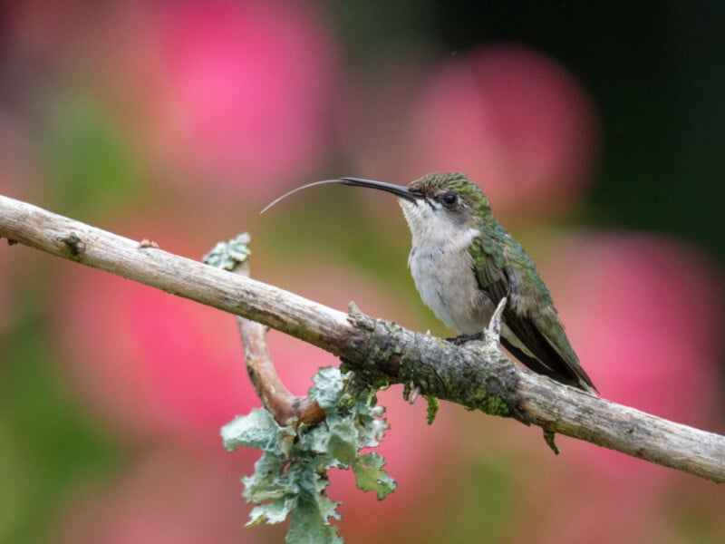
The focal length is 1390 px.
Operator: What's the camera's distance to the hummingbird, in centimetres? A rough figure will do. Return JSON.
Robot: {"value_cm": 34}
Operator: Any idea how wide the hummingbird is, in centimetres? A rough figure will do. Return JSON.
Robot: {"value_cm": 3}
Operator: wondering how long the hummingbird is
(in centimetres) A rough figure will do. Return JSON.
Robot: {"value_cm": 8}
